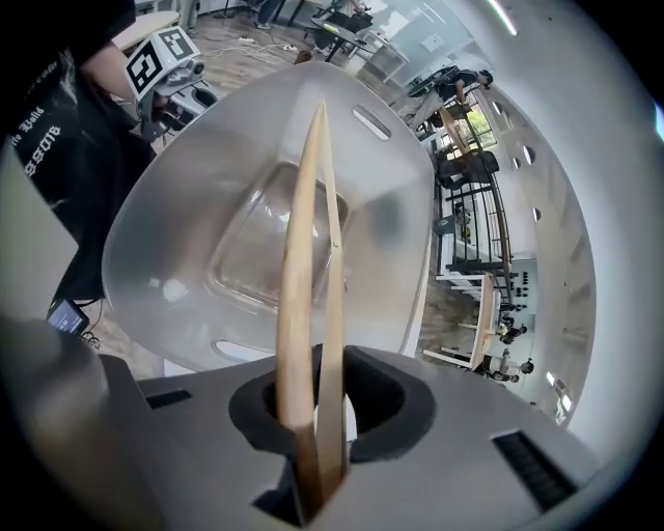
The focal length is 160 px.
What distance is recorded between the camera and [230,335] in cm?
26.6

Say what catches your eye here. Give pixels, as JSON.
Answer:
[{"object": "hanger", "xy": [310, 240]}, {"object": "container", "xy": [206, 259]}]

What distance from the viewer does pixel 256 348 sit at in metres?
0.287

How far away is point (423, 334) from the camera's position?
203.3cm

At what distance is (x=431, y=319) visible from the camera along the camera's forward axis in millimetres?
2129

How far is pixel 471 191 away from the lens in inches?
84.30

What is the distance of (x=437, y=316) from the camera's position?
2217 mm
